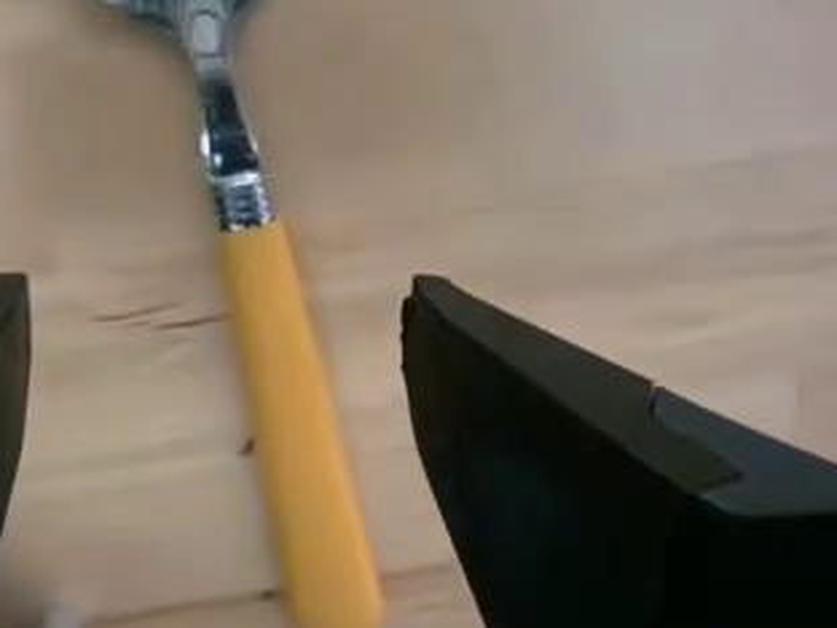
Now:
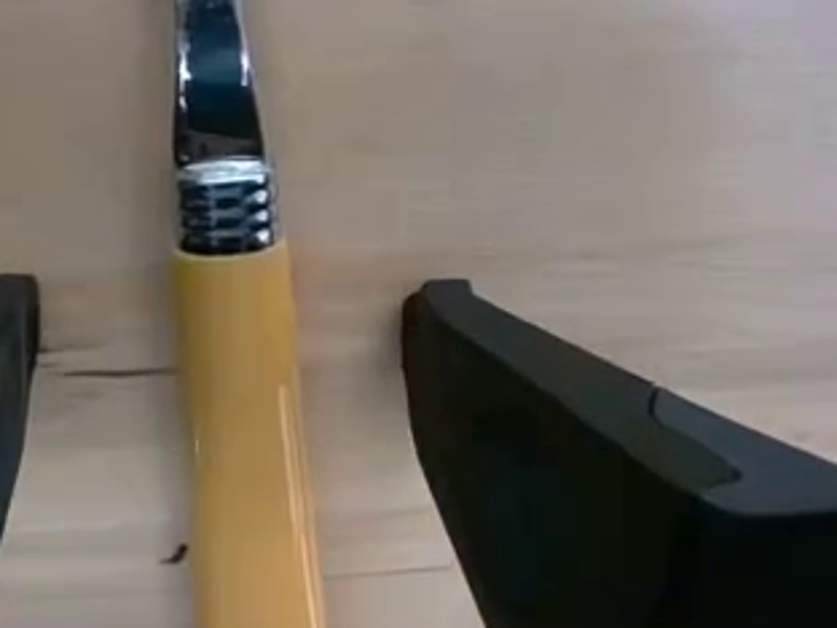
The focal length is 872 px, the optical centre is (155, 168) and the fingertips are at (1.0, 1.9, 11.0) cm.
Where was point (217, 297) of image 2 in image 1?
[244, 260]
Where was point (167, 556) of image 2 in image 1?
[241, 449]
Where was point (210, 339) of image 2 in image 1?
[248, 283]
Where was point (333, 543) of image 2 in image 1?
[358, 431]
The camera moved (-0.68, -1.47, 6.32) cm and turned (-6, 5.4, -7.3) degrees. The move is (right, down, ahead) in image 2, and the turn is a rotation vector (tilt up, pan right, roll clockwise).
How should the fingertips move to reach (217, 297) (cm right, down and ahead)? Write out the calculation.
In image 1: (244, 260)
Lens distortion: small
Without the rotation = (244, 260) rotated by (6, -5.4, 7.3) degrees = (155, 174)
Disparity in y = 174 - 297 = -123 px
Pixels from centre = 174 - 168 = 6 px
Depth = (focal length · move down - pixels from centre · move ahead) / disparity = (872 · (-1.47) - 6 · 6.32) / (-123) = (-1281.84 - 37.92) / (-123) = -1319.76 / (-123) = 10.7 cm
Right of the camera = (x - centre x) · depth / focal length = (217 - 155) · 10.7 / 872 = 0.8 cm
Down from the camera = (y - centre y) · depth / focal length = (297 - 168) · 10.7 / 872 = 1.6 cm
Offset = (right, down, depth) - fingertips = (0.8, 1.6, 10.7) - (1.0, 1.9, 11.0) = (-0.2, -0.3, -0.3) cm
Is that point where the fingertips would close? yes
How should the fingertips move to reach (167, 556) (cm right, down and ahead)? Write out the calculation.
In image 1: (241, 449)
Lens distortion: small
Without the rotation = (241, 449) rotated by (6, -5.4, 7.3) degrees = (128, 354)
Disparity in y = 354 - 556 = -202 px
Pixels from centre = 354 - 168 = 186 px
Depth = (focal length · move down - pixels from centre · move ahead) / disparity = (872 · (-1.47) - 186 · 6.32) / (-202) = (-1281.84 - 1175.52) / (-202) = -2457.36 / (-202) = 12.2 cm
Right of the camera = (x - centre x) · depth / focal length = (167 - 155) · 12.2 / 872 = 0.2 cm
Down from the camera = (y - centre y) · depth / focal length = (556 - 168) · 12.2 / 872 = 5.4 cm
Offset = (right, down, depth) - fingertips = (0.2, 5.4, 12.2) - (1.0, 1.9, 11.0) = (-0.8, 3.5, 1.2) cm
Is that point where the fingertips would close? no
